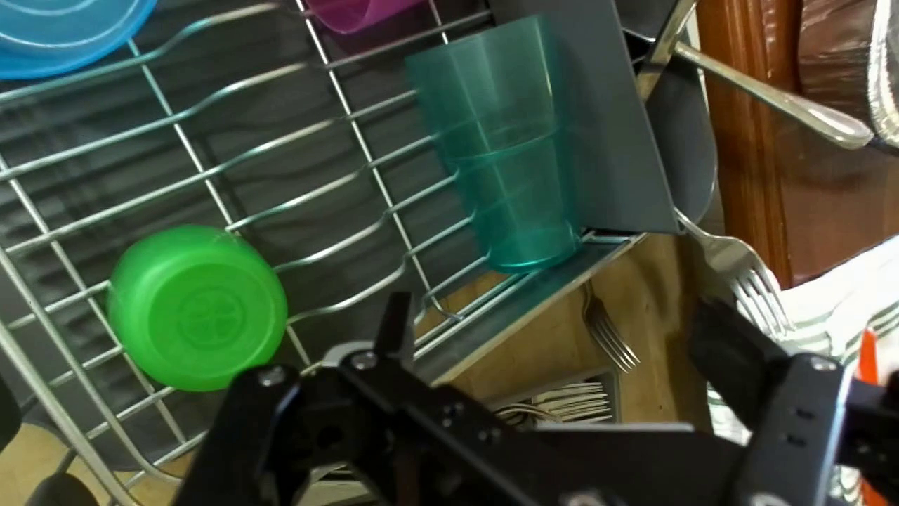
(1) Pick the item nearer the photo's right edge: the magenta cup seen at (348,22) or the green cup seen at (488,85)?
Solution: the green cup
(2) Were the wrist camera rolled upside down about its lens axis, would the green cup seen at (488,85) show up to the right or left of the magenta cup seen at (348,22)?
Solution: left
